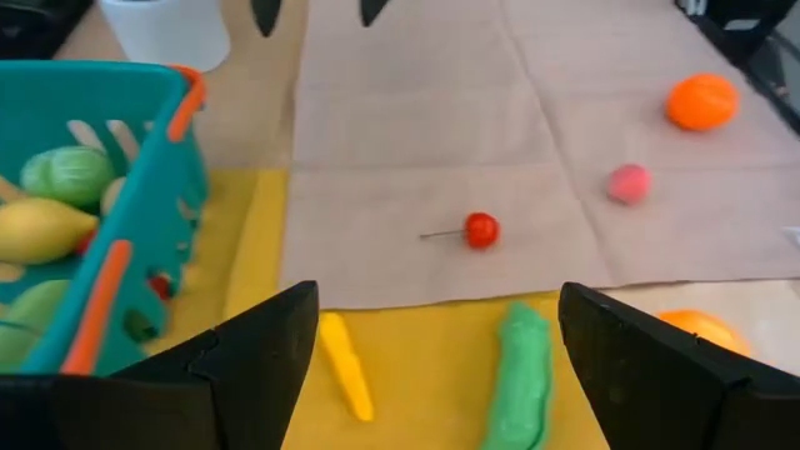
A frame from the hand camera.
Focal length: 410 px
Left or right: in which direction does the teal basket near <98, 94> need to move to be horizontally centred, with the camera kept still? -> Right.
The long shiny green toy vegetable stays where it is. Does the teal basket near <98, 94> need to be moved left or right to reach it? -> Right.
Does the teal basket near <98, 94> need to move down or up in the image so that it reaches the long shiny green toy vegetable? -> Down.
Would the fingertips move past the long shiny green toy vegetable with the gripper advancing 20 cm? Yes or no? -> Yes.
